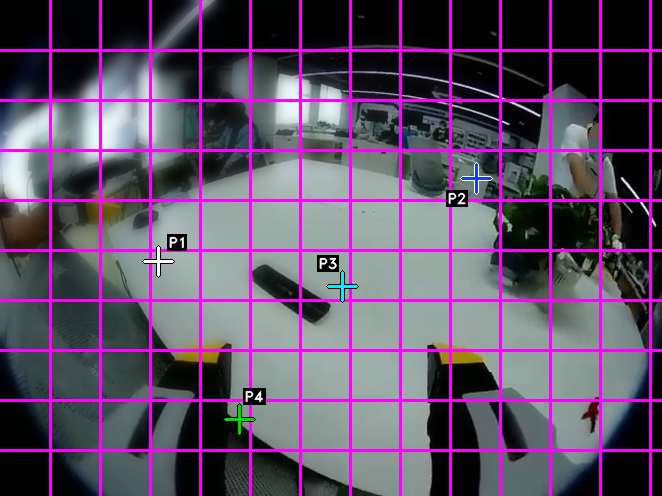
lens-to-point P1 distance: 14.8 in
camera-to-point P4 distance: 6.6 in
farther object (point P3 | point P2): point P2
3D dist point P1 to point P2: 106.7 in
